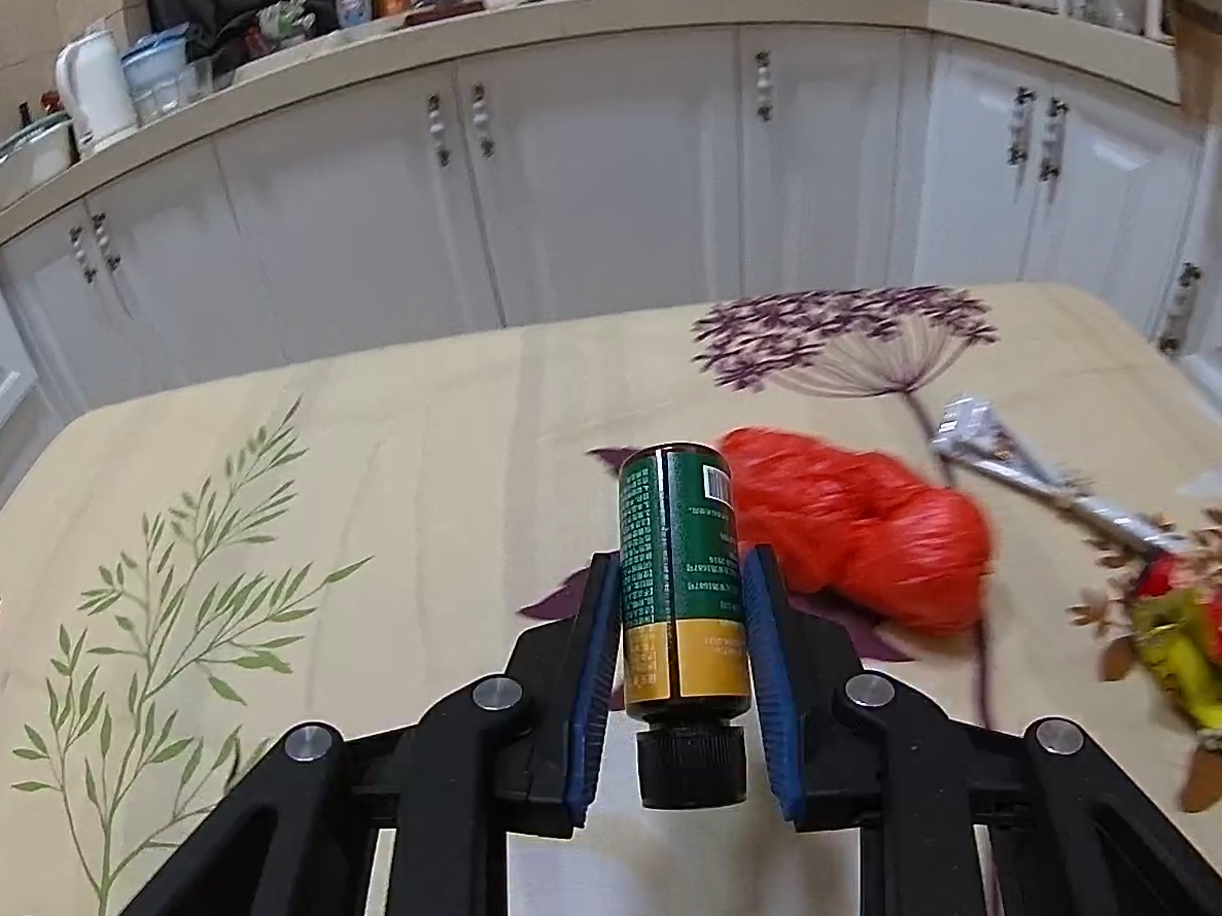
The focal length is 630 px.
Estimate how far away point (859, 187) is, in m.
1.055
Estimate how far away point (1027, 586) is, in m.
0.192
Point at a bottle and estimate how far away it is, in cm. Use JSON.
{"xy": [354, 6], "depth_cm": 110.1}
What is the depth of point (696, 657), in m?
0.101
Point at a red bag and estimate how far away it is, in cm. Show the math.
Location: (858, 526)
Endpoints: (832, 588), (875, 452)
Apparent size = √((875 - 832)² + (588 - 452)²) = 143 px
True size ≈ 4.4 cm
Distance from the camera = focal length × true size / apparent size = 630 × 4.4 / 143 = 19.4 cm
